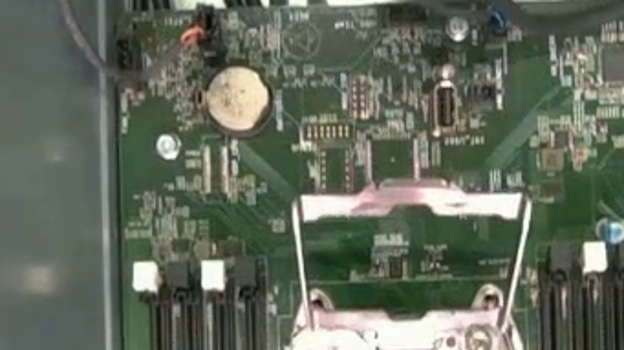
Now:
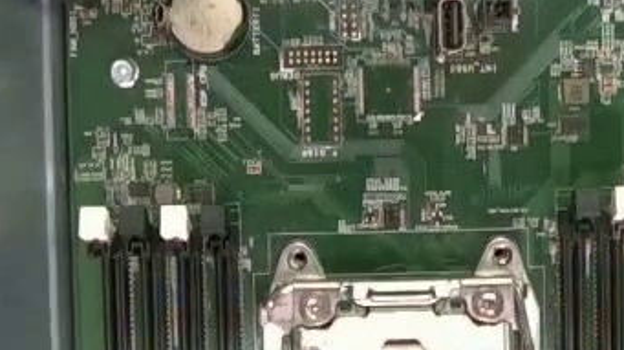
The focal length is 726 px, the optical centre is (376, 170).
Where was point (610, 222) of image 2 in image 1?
[581, 273]
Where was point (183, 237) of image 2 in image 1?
[220, 287]
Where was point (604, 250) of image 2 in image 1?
[577, 295]
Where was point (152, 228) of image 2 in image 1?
[194, 280]
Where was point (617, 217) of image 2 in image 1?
[586, 269]
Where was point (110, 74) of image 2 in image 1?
[156, 147]
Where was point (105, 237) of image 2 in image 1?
[154, 288]
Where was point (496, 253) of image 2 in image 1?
[485, 298]
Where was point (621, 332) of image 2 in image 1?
out of view
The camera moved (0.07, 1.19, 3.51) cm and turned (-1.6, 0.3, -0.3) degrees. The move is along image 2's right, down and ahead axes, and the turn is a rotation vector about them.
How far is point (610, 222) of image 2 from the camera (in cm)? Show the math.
In image 1: (581, 273)
Lens distortion: small
Corrected for the turn = (581, 273) rotated by (1.6, -0.3, 0.3) degrees = (576, 253)
Shift in x = 576 - 610 = -34 px
Pixels from centre = 576 - 376 = 200 px
Depth = (focal length * move right - pixels from centre * move ahead) / shift = (726 * 0.07 - 200 * 3.51) / (-34) = (50.82 - 702) / (-34) = -651.18 / (-34) = 19.2 cm
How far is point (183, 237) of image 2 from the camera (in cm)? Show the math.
In image 1: (220, 287)
Lens distortion: small
Corrected for the turn = (220, 287) rotated by (1.6, -0.3, 0.3) degrees = (216, 266)
Shift in x = 216 - 183 = 33 px
Pixels from centre = 216 - 376 = -160 px
Depth = (focal length * move right - pixels from centre * move ahead) / shift = (726 * 0.07 - (-160) * 3.51) / 33 = (50.82 - (-561.6)) / 33 = 612.42 / 33 = 18.6 cm
